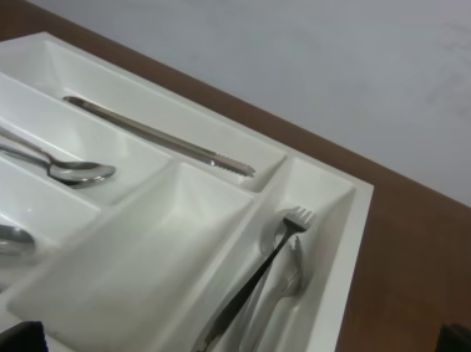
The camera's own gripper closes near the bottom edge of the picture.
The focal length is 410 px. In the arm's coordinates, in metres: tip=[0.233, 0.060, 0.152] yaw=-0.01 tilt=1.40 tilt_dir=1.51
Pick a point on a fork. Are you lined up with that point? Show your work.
Fork: pixel (297, 220)
Spot straight below the gripper: below the image
Error right in the image ≈ 0.099 m
Error up in the image ≈ 0.251 m
Image right, in the arm's axes = (cos(yaw), sin(yaw)) = (cos(-0.01), sin(-0.01)) = (1.000, -0.010)
Image up, in the arm's axes = (-sin(yaw), cos(yaw)) = (0.010, 1.000)
Move = error right × image right + error up × image up = 0.099 × (1.000, -0.010) + 0.251 × (0.010, 1.000) = (0.102, 0.250) m
New position = tip + move = (0.233, 0.060) + (0.102, 0.250) = (0.335, 0.310) m
Distance to move = √(0.102² + 0.250²) = 0.270 m
Lined up (within 0.02 m)? 0.270 ≥ 0.02, so no
